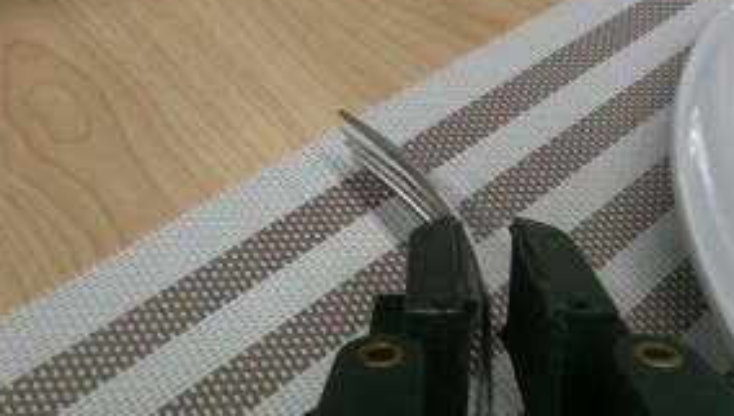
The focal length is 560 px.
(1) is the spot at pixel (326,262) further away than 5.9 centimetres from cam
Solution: Yes
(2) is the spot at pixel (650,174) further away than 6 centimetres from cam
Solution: Yes
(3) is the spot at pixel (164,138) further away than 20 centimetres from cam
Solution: No
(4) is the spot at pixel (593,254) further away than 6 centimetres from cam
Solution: Yes
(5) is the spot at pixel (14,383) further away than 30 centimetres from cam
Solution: No
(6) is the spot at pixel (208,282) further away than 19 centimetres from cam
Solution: No
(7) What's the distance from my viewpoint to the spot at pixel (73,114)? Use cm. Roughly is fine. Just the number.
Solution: 16
